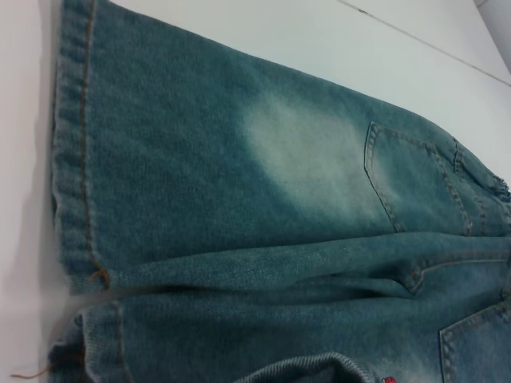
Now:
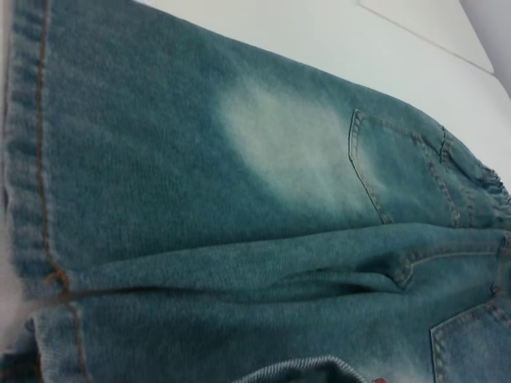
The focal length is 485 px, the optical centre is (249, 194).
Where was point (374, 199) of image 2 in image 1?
[388, 208]
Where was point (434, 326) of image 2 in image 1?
[444, 328]
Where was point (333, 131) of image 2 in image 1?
[349, 142]
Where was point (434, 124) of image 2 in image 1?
[446, 136]
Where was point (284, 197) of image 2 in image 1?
[301, 205]
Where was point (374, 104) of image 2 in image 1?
[389, 116]
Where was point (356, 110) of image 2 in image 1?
[372, 123]
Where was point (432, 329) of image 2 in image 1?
[441, 331]
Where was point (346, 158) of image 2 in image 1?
[361, 169]
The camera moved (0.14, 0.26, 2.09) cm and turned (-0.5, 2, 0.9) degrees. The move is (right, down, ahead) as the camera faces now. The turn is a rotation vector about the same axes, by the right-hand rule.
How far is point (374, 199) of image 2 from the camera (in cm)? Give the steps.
In image 1: (388, 208)
Lens distortion: small
Corrected for the turn = (388, 208) rotated by (0.5, -2, -0.9) degrees = (370, 202)
Shift in x = 370 − 374 = -4 px, too small to triangulate
Depth ≈ 36.7 cm
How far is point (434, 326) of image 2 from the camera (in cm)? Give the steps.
In image 1: (444, 328)
Lens distortion: small
Corrected for the turn = (444, 328) rotated by (0.5, -2, -0.9) degrees = (426, 319)
Shift in x = 426 − 434 = -8 px, too small to triangulate
Depth ≈ 34.0 cm
